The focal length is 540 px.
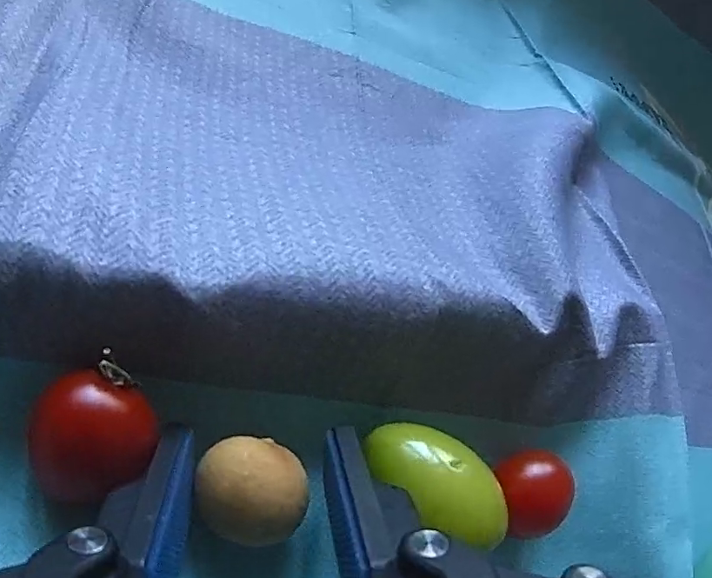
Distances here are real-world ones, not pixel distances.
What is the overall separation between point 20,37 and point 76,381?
0.12 m

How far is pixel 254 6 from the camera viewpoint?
195mm

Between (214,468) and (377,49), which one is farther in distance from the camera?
(377,49)

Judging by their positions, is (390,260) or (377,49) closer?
(390,260)

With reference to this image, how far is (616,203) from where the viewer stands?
0.883 ft

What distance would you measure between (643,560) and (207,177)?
0.18m

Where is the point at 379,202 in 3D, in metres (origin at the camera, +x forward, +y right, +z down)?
(0.164, 0.008, -0.027)

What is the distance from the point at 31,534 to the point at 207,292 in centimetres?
6.8

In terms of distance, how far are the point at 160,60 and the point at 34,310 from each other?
4.22 inches

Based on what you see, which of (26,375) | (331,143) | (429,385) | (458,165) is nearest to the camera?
(26,375)

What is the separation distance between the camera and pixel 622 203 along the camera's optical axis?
273 millimetres

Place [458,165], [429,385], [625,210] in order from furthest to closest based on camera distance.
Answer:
[625,210]
[458,165]
[429,385]

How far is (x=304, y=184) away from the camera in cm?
15.2

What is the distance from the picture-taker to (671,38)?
16.23 inches

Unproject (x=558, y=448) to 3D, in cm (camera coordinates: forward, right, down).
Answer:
(16.6, 7.0, 5.2)

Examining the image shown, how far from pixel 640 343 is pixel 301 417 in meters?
0.13

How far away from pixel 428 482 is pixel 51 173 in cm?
11.2

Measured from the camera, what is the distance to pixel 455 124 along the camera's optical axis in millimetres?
224

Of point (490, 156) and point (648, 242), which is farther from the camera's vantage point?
point (648, 242)

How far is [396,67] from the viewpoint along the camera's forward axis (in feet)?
0.73

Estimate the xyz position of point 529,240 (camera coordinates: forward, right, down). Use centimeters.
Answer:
(16.9, 5.7, -1.6)

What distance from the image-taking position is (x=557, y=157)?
8.18 inches

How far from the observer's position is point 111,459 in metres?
0.09
